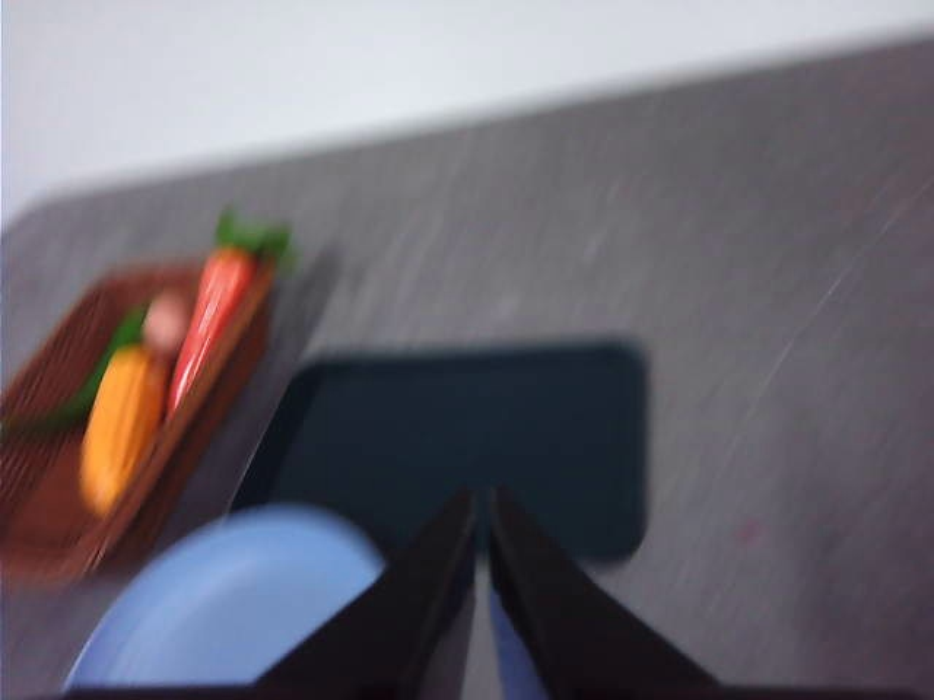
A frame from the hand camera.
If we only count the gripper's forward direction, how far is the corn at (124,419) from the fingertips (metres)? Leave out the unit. 0.304
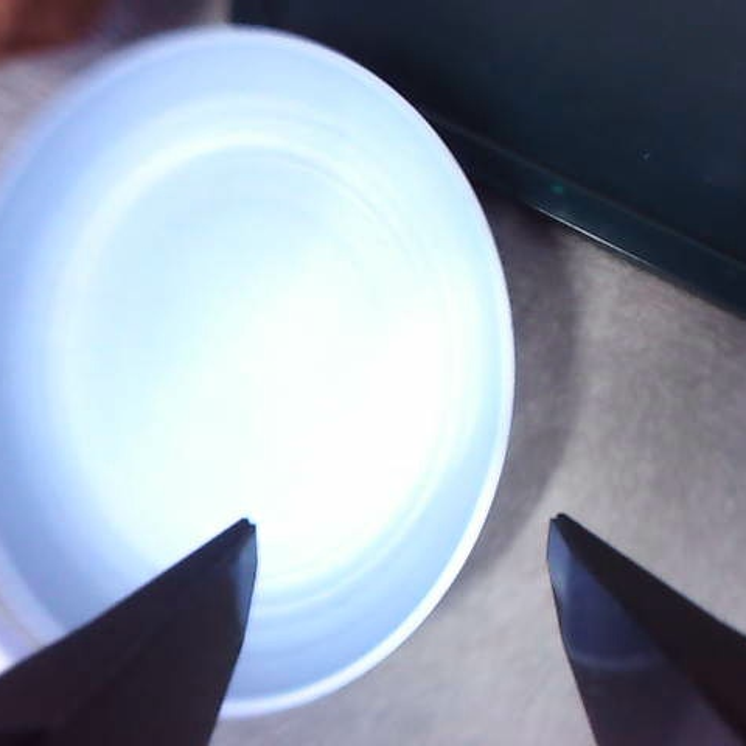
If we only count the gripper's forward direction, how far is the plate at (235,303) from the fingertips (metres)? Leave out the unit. 0.118
